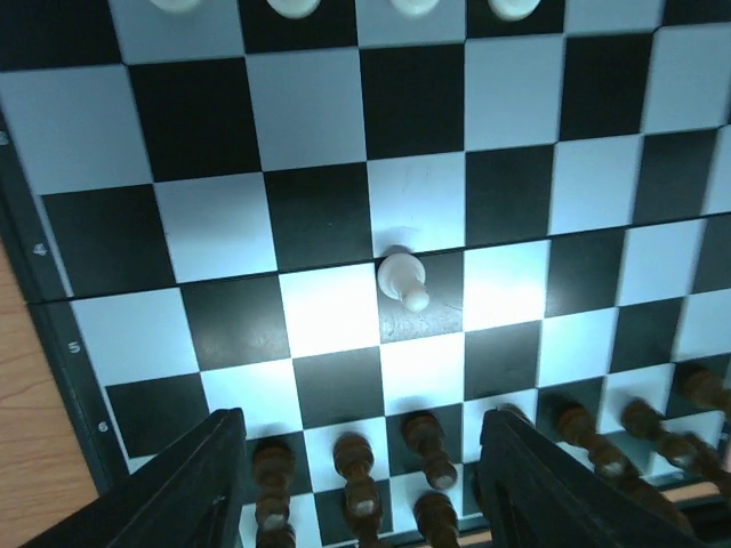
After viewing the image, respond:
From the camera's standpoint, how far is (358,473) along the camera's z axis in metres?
0.161

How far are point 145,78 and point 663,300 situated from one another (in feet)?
0.646

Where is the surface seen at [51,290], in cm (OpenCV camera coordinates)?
(-9.4, 0.4, 13.5)

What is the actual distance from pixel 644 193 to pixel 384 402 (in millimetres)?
121

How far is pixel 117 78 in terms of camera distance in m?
0.118

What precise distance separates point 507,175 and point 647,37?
0.059 metres

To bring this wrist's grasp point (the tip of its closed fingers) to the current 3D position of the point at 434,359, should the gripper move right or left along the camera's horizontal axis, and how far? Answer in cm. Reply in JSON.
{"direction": "right", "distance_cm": 2.6}

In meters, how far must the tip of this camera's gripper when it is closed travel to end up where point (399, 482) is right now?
0.104

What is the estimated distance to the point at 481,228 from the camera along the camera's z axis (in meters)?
0.151

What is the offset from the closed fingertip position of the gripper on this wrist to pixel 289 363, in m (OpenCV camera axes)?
(-0.026, -0.004, 0.062)

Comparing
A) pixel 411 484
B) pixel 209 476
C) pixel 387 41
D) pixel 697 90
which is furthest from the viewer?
pixel 411 484

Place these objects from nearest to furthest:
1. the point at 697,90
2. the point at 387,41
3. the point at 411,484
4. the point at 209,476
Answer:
the point at 209,476, the point at 387,41, the point at 697,90, the point at 411,484

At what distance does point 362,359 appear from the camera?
161mm

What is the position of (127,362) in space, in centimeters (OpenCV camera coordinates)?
(-7.7, 2.9, 14.7)

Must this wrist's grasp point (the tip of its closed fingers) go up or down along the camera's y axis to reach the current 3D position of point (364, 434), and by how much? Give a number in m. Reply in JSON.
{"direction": "down", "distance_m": 0.027}

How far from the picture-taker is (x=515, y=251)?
15.6 cm

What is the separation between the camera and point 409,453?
18.0 centimetres

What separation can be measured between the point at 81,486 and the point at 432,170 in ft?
0.604

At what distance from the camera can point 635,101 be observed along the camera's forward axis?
144 mm

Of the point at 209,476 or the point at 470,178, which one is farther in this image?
the point at 470,178

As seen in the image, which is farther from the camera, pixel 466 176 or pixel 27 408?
pixel 27 408

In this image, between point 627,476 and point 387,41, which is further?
point 627,476

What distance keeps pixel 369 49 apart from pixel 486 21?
0.115ft

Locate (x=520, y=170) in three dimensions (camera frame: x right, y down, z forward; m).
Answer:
(0.052, -0.035, 0.146)

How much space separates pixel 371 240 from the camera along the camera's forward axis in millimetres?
146

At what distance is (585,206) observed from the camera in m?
0.154

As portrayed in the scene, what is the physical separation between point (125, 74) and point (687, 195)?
18.8cm
